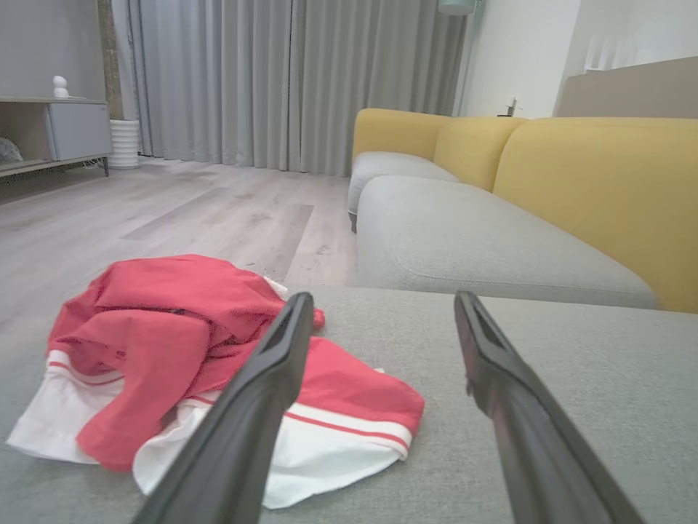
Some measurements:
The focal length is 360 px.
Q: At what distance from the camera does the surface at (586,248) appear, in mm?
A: Somewhere near 779mm.
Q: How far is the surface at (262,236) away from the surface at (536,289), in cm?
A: Around 136cm.
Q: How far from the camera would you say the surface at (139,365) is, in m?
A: Roughly 0.21m from the viewpoint.
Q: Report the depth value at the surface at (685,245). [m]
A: The depth is 0.63m.
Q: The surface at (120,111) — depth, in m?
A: Around 2.87m.
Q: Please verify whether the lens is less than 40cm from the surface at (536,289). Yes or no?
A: no
